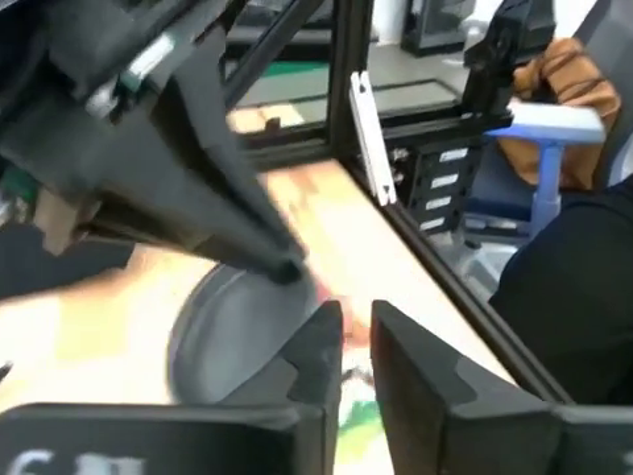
Query: Tell me the distance from the viewpoint to pixel [356, 302]. In mm, please.
Result: 387
Query: Tell me the distance from the viewpoint to pixel [42, 32]. In mm, please.
Result: 100
Query: which one closer to camera, pixel [391, 27] or pixel [413, 389]?
Result: pixel [413, 389]
Query: Has pixel [549, 389] got more than 500 millimeters of space between it and the camera?
Result: no
